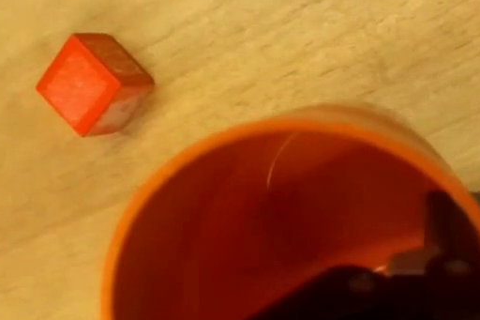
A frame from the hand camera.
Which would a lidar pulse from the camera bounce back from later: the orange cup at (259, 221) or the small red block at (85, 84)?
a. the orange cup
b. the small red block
b
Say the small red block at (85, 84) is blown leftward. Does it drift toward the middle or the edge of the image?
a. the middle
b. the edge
b
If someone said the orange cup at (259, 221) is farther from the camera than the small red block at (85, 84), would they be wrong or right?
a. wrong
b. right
a
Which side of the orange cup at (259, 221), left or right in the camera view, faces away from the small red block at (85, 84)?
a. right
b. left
a
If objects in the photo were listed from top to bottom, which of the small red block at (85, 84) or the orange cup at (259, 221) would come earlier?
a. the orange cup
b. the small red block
b
